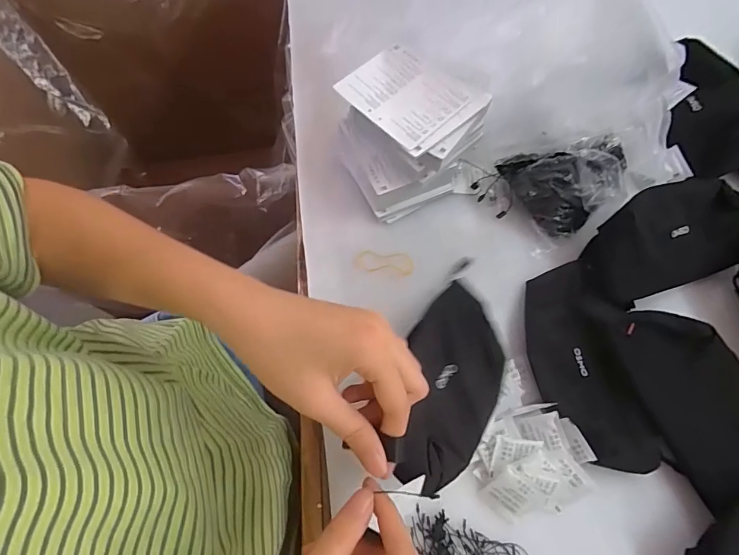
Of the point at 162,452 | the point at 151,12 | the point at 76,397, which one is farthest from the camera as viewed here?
the point at 151,12

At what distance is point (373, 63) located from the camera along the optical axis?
41.7 cm

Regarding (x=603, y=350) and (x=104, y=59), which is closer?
(x=603, y=350)

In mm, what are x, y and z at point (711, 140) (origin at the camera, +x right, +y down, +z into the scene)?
(375, -150, 477)

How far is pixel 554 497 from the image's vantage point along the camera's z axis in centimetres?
37.1

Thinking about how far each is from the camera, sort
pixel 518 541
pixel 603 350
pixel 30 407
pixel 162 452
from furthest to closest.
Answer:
1. pixel 603 350
2. pixel 518 541
3. pixel 162 452
4. pixel 30 407

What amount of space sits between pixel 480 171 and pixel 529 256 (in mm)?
107

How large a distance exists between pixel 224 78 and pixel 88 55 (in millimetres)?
297

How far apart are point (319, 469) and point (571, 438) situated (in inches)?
8.49

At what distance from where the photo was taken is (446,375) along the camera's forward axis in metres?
0.355

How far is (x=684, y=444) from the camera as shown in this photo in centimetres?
38.5

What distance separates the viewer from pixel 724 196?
44.8cm

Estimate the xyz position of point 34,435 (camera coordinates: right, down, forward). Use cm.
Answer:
(-15.8, 7.5, 20.5)

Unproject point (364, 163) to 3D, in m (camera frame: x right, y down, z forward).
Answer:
(-0.006, -0.117, 0.446)

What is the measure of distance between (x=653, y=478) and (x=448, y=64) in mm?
415

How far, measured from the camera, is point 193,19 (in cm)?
90.2

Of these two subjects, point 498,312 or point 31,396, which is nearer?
point 31,396

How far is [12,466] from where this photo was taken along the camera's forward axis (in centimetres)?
19.0

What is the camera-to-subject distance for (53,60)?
0.857 m

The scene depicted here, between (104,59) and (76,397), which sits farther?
(104,59)

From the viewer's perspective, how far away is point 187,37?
930 millimetres

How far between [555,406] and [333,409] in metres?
0.226

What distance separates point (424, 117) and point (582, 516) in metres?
0.370
